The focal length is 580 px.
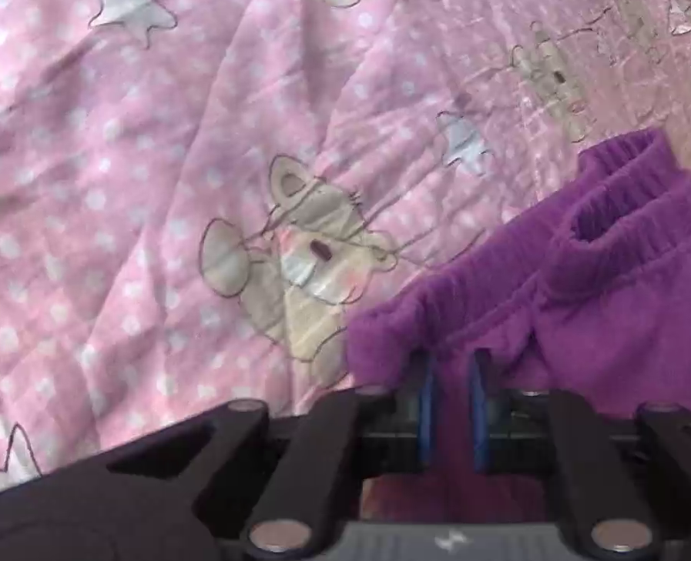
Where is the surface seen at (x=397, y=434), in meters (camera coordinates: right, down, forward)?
(0.009, 0.027, 0.099)

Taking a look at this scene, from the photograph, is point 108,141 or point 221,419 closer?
point 221,419

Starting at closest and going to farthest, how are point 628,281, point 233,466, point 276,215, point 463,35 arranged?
point 233,466, point 276,215, point 628,281, point 463,35

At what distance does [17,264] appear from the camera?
11.1 centimetres

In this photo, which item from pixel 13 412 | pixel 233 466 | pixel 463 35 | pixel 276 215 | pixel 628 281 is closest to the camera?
pixel 233 466

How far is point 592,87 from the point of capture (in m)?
0.285

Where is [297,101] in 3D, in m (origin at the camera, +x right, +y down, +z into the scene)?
(-0.015, -0.053, 0.165)

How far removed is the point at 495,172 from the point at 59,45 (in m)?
0.159

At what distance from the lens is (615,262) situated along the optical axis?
0.566ft

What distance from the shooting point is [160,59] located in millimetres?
140

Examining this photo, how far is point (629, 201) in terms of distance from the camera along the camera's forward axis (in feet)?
0.582

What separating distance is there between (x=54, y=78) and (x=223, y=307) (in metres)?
0.071

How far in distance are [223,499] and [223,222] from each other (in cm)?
8.3

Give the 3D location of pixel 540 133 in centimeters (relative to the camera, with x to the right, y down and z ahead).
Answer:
(8.7, -6.6, 24.1)

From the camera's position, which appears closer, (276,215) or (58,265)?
(58,265)

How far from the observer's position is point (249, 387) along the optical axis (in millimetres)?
140

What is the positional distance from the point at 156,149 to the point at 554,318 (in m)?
0.126

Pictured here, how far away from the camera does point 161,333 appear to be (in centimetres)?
12.9

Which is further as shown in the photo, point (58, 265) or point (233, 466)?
point (58, 265)

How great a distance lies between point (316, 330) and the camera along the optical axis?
0.509 feet

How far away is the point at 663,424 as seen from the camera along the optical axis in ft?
0.267

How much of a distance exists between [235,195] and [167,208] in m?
0.020

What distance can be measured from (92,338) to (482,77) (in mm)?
183
